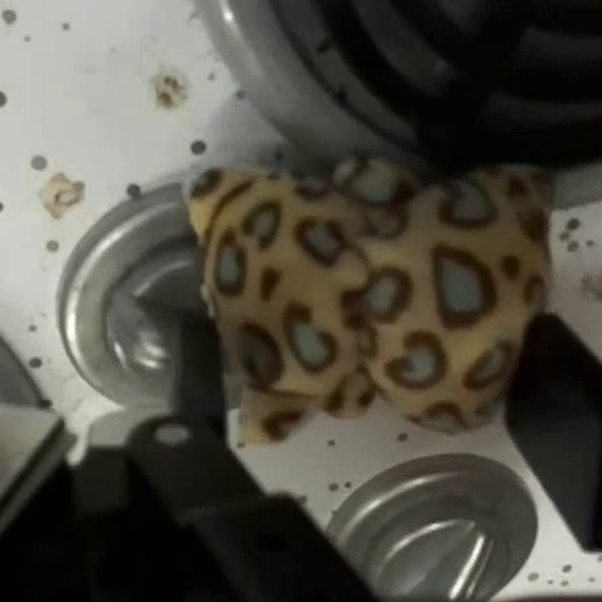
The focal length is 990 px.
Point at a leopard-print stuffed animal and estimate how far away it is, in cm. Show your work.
Location: (374, 270)
Edge pixels: (209, 305), (546, 286)
Size in pixels = √((546 − 209)² + (305 − 286)²) = 338 px
Real size ≈ 5.4 cm
Depth = focal length × real size ÷ size in pixels = 990 × 5.4 ÷ 338 = 15.8 cm
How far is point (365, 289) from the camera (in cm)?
15.2
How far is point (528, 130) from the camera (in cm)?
18.0
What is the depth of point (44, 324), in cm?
19.7
